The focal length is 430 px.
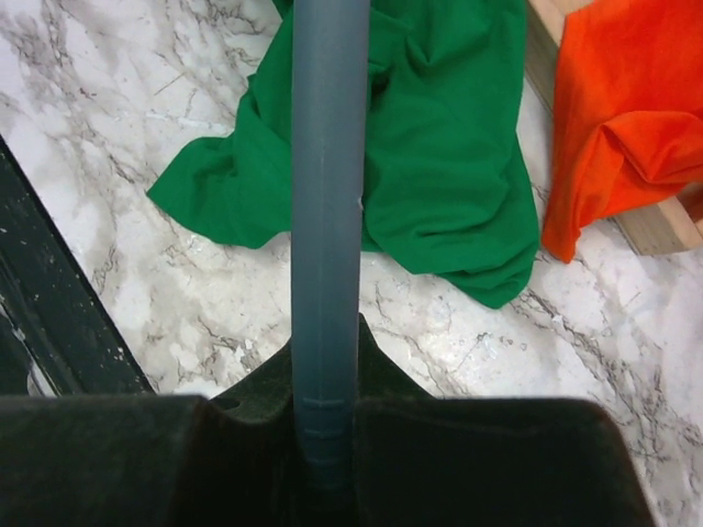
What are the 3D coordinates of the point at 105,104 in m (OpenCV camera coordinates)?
(-0.203, -0.132, 0.351)

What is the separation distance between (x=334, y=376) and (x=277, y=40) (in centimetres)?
27.7

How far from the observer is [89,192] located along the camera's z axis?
0.348 metres

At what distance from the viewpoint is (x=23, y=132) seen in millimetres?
349

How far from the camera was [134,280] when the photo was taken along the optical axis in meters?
0.347

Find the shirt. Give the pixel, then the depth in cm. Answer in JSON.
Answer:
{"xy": [439, 165], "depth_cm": 31.9}

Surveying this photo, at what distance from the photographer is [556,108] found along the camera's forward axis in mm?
328

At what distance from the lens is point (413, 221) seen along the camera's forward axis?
314 mm

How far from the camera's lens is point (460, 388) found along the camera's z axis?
35.2 centimetres

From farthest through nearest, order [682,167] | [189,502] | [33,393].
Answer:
[33,393]
[682,167]
[189,502]

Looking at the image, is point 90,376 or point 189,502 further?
point 90,376

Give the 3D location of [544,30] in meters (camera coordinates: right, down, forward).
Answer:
(0.141, -0.174, 0.315)

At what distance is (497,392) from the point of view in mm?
353

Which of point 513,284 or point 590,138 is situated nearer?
point 590,138

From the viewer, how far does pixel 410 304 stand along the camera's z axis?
35.3 centimetres

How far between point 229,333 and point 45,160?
0.206m

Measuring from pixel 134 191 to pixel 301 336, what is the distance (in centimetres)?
33.8

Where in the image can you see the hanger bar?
(327, 220)

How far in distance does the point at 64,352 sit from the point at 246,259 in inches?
6.44
